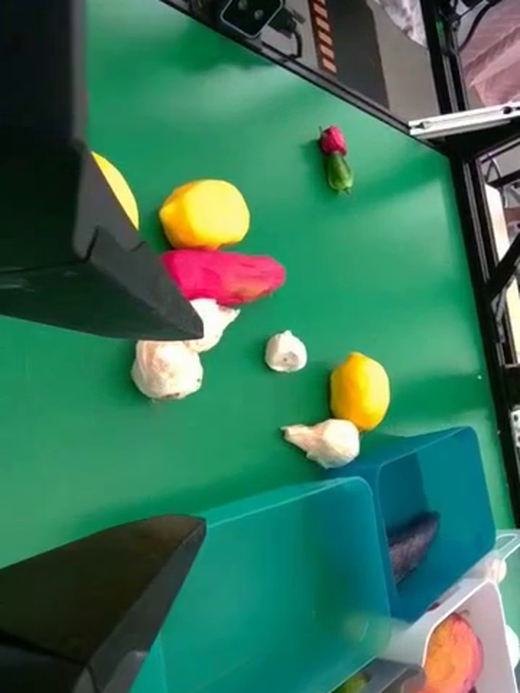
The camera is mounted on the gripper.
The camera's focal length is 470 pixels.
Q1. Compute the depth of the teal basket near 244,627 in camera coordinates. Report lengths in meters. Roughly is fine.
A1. 0.32

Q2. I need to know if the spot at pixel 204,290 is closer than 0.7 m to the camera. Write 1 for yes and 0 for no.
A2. 1

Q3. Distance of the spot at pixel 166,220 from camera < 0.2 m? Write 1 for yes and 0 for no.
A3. 0

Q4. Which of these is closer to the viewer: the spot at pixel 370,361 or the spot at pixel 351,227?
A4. spot at pixel 370,361

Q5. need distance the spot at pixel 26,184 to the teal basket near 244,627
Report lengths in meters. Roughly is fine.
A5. 0.35

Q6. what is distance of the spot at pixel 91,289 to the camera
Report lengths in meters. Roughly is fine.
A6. 0.07

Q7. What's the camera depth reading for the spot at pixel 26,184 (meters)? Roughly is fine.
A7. 0.04

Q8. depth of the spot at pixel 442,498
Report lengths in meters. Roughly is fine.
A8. 0.50

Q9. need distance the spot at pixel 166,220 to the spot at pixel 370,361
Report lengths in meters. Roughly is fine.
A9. 0.21

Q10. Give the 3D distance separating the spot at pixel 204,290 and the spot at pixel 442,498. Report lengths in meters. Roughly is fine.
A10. 0.36

